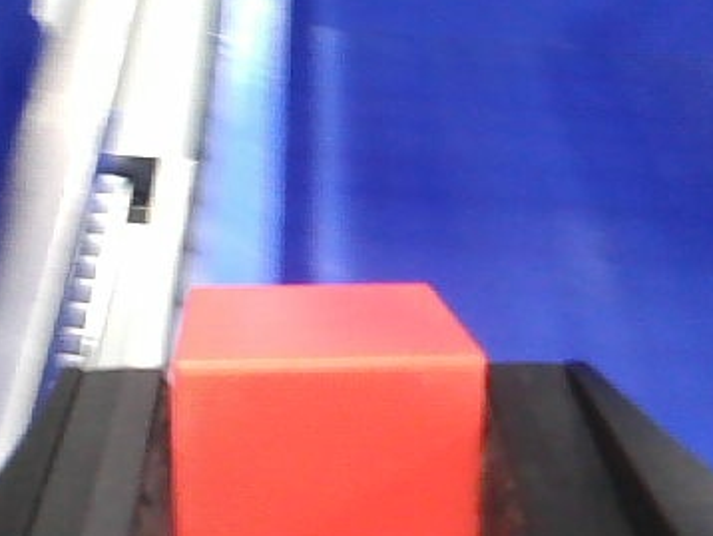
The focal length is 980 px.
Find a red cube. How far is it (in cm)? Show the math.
Pixel: (329, 401)
Edge pixels: (174, 471), (478, 471)
Size in the image = 478 − 174 = 304 px
Actual size ≈ 3.2 cm
Depth = focal length × actual size / size in the image = 980 × 3.2 / 304 = 10.3 cm
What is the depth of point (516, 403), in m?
0.10
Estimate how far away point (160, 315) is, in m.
0.47
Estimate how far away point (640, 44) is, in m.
0.65
